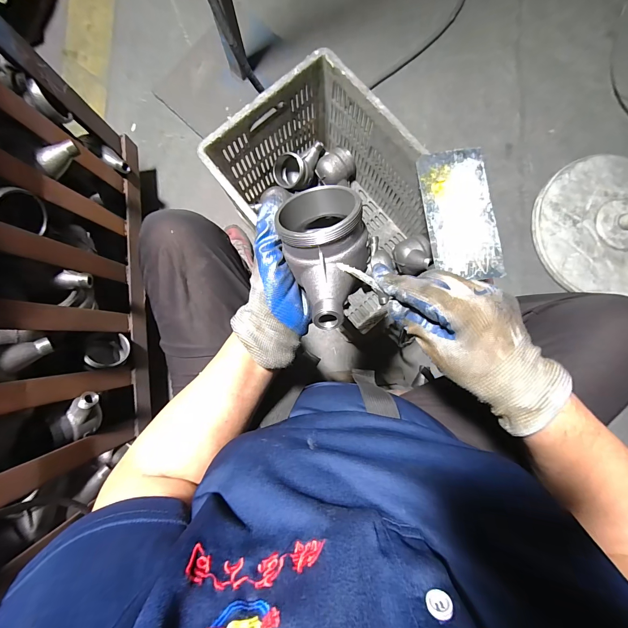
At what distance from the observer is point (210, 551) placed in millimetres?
158

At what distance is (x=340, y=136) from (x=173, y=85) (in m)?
0.497

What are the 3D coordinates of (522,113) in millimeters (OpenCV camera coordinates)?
(555, -532, 815)

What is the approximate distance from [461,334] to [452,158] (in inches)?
17.96

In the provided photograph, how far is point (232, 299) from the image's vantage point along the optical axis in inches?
14.72

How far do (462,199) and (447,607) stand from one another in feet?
1.830

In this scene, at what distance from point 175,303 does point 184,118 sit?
710 millimetres

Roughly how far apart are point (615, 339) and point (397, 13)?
0.990 metres

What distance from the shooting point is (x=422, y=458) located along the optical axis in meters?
0.230

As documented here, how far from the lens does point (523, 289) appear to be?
2.655ft

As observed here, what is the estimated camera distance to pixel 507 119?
2.699ft

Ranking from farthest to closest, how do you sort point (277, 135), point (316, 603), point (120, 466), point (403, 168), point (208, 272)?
point (277, 135) → point (403, 168) → point (208, 272) → point (120, 466) → point (316, 603)

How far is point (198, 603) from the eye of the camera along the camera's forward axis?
0.137 m

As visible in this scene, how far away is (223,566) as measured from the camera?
15.5cm

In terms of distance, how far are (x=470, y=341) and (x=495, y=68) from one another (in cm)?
98.6

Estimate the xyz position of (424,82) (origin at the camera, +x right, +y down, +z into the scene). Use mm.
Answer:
(300, -625, 829)

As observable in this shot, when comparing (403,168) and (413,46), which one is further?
(413,46)

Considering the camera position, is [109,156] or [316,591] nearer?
[316,591]

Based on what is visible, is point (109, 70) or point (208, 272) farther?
point (109, 70)

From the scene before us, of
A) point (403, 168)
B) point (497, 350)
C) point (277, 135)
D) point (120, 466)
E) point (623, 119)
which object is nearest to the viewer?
point (497, 350)

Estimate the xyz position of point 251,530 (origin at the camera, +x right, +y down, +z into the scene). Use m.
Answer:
(-0.036, 0.125, 0.178)

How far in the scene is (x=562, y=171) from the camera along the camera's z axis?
79.7 cm

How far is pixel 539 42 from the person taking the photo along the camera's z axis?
80.9 centimetres
